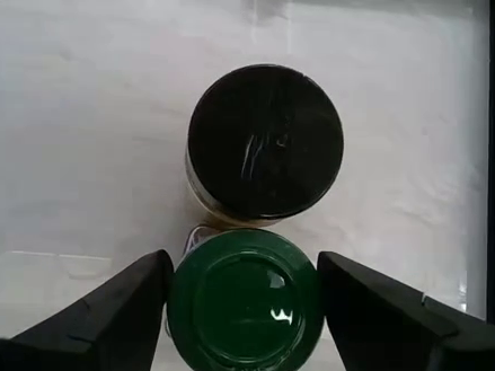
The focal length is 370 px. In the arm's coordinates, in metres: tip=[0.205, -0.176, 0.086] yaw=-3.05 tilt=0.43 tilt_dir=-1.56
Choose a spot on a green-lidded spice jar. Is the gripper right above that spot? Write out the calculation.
Green-lidded spice jar: pixel (244, 302)
Spot straight below the gripper: (246, 265)
Gap right in the picture ≈ -0.002 m
Gap up in the picture ≈ -0.008 m
Picture right, in the arm's axes = (cos(yaw), sin(yaw)) = (cos(-3.05), sin(-3.05)) = (-0.996, -0.091)
Picture up, in the arm's axes = (-sin(yaw), cos(yaw)) = (0.091, -0.996)
Move = gap right * picture right + gap up * picture up = -0.002 * (-0.996, -0.091) + (-0.008) * (0.091, -0.996) = (0.001, 0.008) m
New position = tip + move = (0.205, -0.176) + (0.001, 0.008) = (0.206, -0.168) m
Length of the move = sqrt(0.001^2 + 0.008^2) = 0.008 m
Lined up (within 0.02 m)? 0.008 < 0.02, so yes
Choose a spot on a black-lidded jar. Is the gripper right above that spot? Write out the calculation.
Black-lidded jar: pixel (264, 141)
Spot straight below the gripper: (246, 265)
Gap right in the picture ≈ 0.003 m
Gap up in the picture ≈ 0.035 m
Picture right, in the arm's axes = (cos(yaw), sin(yaw)) = (cos(-3.05), sin(-3.05)) = (-0.996, -0.091)
Picture up, in the arm's axes = (-sin(yaw), cos(yaw)) = (0.091, -0.996)
Move = gap right * picture right + gap up * picture up = 0.003 * (-0.996, -0.091) + 0.035 * (0.091, -0.996) = (0.000, -0.035) m
New position = tip + move = (0.205, -0.176) + (0.000, -0.035) = (0.205, -0.211) m
Length of the move = sqrt(0.000^2 + (-0.035)^2) = 0.035 m
Lined up (within 0.02 m)? 0.035 >= 0.02, so no
